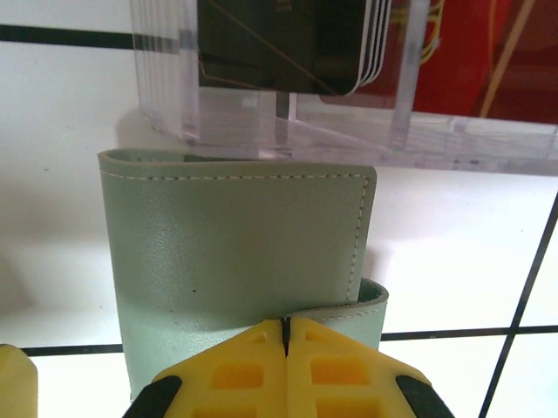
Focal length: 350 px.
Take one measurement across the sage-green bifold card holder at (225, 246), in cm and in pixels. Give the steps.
Real size ≈ 6.9 cm
Opposite edges: (113, 275), (365, 243)
Apparent size = √((365 − 113)² + (275 − 243)²) = 254 px
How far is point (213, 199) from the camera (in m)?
0.081
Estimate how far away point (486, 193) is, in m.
0.118
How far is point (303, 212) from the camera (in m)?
0.085
